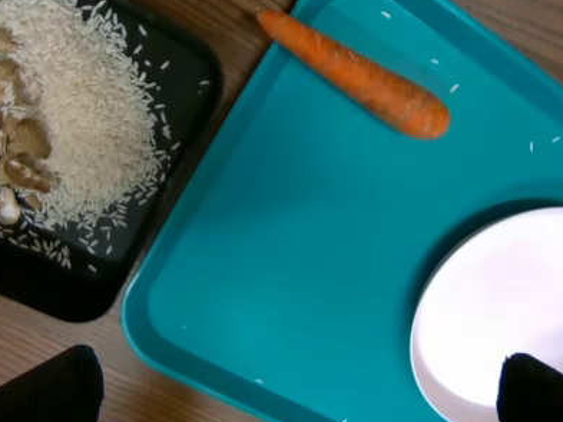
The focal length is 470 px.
The white bowl located at column 545, row 289 would vanish from the frame earliest under a pan in which direction, left or right? Answer: left
Turned upside down by a half turn, would the image show the orange carrot in its left half? Answer: yes
